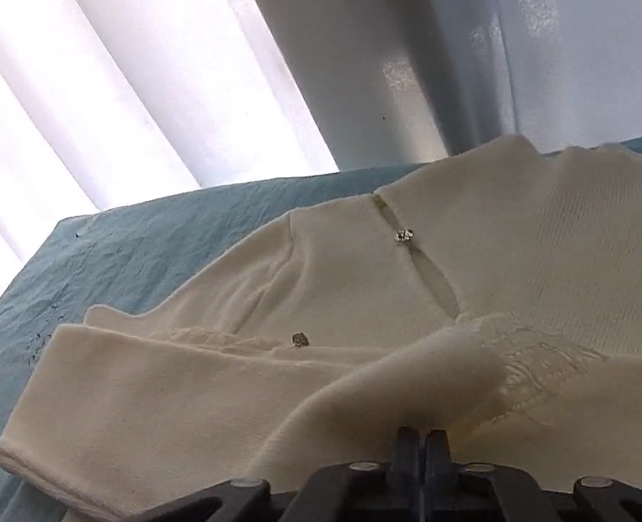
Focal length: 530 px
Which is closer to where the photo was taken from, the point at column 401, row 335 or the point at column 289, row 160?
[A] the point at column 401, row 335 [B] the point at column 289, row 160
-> A
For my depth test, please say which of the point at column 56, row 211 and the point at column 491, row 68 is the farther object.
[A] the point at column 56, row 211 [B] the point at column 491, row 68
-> A
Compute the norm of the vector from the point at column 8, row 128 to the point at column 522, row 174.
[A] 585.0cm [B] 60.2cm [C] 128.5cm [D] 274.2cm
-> B
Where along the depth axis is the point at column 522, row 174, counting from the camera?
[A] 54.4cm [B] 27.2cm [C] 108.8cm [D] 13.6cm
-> B
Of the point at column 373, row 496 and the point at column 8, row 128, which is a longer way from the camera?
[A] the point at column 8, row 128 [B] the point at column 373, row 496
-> A
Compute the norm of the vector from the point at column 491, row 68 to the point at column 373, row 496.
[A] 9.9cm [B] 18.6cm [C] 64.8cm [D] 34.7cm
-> D
